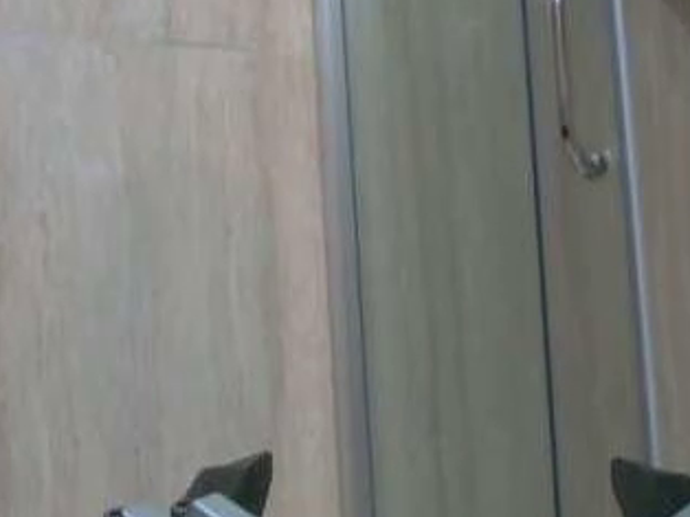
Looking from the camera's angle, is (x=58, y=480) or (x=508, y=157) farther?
(x=58, y=480)

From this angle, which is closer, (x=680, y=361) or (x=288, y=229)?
(x=288, y=229)

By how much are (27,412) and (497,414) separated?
0.524 metres

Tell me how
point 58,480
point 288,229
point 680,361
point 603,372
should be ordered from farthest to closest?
1. point 680,361
2. point 288,229
3. point 58,480
4. point 603,372

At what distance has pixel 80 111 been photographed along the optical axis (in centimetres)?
88.2

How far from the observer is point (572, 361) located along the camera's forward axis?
658mm

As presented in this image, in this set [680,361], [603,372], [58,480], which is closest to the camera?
[603,372]

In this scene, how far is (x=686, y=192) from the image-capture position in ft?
4.500

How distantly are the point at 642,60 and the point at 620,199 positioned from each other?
78.0 cm

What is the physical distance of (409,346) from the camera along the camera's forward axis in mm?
882

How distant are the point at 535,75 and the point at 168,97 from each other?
1.567 feet

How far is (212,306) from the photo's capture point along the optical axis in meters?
0.939

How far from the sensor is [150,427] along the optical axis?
89.8 centimetres

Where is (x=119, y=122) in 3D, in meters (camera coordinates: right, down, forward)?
(-0.269, -0.126, 0.900)

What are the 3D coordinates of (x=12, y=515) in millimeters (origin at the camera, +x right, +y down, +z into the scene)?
(-363, 212, 832)

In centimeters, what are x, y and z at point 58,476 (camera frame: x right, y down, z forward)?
(-32.2, 18.4, 85.3)

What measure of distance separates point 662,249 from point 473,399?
0.725 metres

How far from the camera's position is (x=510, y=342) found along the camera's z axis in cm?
72.2

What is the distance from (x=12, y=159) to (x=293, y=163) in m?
0.342

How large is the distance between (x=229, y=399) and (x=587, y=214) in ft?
1.649

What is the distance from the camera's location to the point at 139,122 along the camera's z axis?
910 millimetres

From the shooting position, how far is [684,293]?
135.0 cm
